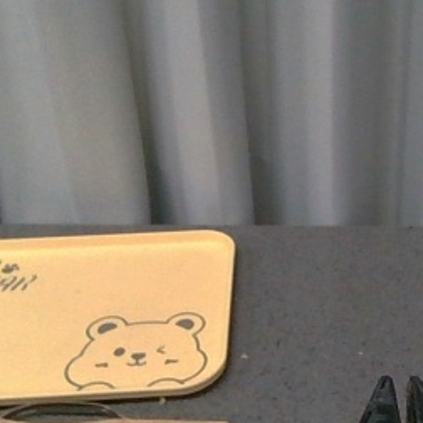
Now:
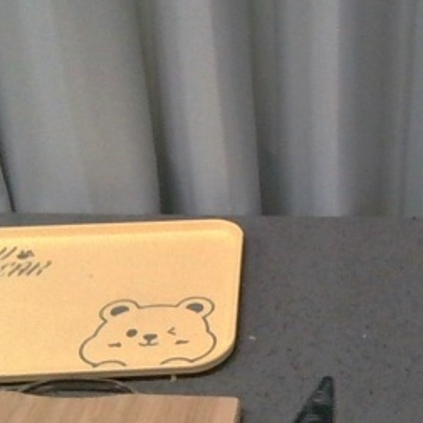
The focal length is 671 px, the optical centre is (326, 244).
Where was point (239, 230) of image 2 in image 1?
[231, 241]
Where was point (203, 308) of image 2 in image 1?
[194, 324]
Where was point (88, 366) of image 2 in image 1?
[73, 389]
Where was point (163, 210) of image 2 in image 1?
[153, 220]
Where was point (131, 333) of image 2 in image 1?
[119, 352]
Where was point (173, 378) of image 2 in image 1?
[162, 400]
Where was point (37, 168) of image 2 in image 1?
[23, 178]
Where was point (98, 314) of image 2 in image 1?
[84, 332]
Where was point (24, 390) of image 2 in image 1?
[5, 415]
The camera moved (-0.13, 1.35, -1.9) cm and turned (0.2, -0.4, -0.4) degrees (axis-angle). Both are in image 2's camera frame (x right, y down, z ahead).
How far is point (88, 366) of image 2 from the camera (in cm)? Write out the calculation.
Match in image 1: (73, 389)
Lens distortion: small
Corrected for the turn = (73, 389) rotated by (-0.2, 0.4, 0.4) degrees = (77, 389)
Parallax in y = 389 - 366 = 23 px
Pixels from centre = 389 - 244 = 145 px
Depth = (focal length * move down - pixels from centre * move ahead) / parallax = (671 * 1.35 - 145 * (-1.9)) / 23 = (905.85 - (-275.5)) / 23 = 1181.35 / 23 = 51.4 cm
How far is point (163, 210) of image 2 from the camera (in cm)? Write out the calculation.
Match in image 1: (153, 220)
Lens distortion: small
Corrected for the turn = (153, 220) rotated by (-0.2, 0.4, 0.4) degrees = (158, 221)
Parallax in y = 221 - 210 = 11 px
Pixels from centre = 221 - 244 = -23 px
Depth = (focal length * move down - pixels from centre * move ahead) / parallax = (671 * 1.35 - (-23) * (-1.9)) / 11 = (905.85 - 43.7) / 11 = 862.15 / 11 = 78.4 cm
